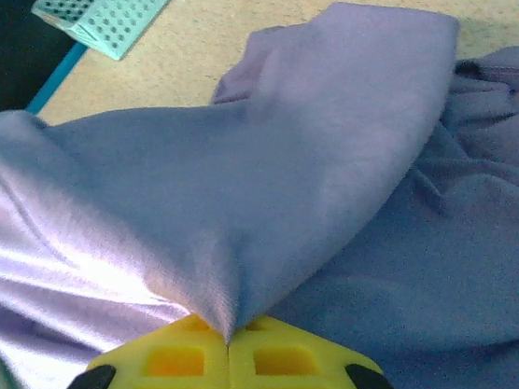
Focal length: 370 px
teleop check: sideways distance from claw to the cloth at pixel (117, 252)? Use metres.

Left: 0.026 m.

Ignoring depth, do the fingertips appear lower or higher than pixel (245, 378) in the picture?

Higher.

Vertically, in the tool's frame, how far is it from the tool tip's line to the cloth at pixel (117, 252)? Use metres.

Up: 0.022 m.

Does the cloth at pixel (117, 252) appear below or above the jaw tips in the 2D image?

Above.

